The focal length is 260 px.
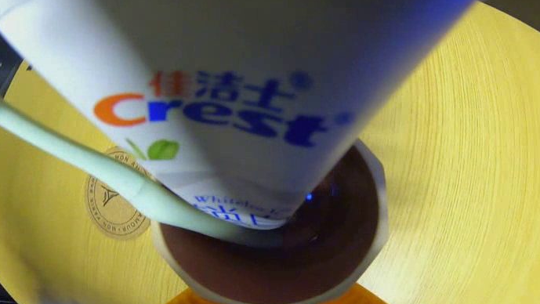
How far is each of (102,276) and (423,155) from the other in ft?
1.057

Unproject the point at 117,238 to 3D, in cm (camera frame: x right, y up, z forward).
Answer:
(-14.2, -9.3, 19.2)

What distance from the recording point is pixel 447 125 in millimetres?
163

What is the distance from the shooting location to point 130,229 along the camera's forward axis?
19.2 centimetres

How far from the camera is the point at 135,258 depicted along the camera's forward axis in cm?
18.5

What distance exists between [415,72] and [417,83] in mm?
12

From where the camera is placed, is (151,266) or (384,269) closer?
(384,269)

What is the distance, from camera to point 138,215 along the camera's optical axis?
19.3 centimetres

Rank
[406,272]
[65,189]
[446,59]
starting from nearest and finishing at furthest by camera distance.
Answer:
[406,272], [446,59], [65,189]

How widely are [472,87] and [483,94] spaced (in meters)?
0.014

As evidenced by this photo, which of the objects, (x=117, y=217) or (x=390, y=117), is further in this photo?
(x=117, y=217)

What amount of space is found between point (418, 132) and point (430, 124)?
0.55 inches

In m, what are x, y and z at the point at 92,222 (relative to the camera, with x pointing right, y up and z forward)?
(-0.181, -0.082, 0.201)

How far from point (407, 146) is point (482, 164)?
74 millimetres

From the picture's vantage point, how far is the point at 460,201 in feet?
0.493

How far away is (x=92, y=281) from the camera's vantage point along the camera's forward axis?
189mm

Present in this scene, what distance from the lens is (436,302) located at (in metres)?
0.136

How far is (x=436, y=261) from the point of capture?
0.475 feet

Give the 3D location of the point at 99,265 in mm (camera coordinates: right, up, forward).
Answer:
(-176, -134, 191)

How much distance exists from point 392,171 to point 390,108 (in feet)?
0.178

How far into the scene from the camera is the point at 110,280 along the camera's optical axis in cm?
18.5

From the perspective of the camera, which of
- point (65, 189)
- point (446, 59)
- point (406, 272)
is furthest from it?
point (65, 189)
